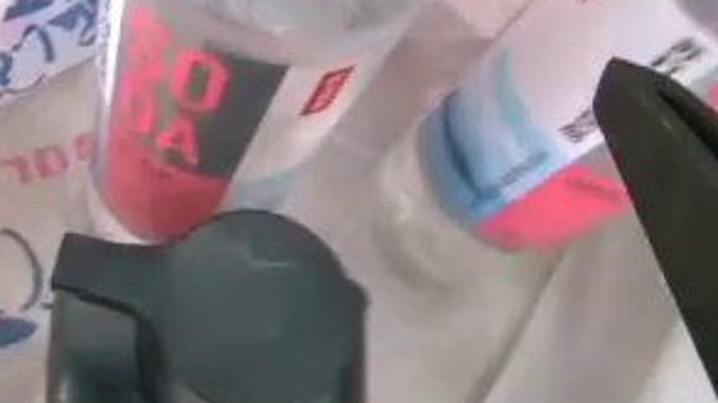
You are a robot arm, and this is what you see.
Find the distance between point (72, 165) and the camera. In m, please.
approx. 0.256 meters
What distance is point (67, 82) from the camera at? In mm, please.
approx. 260 millimeters
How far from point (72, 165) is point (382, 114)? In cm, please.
approx. 10.7 centimeters
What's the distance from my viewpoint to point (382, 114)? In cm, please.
approx. 28.1 centimeters
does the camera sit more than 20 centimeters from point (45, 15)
yes
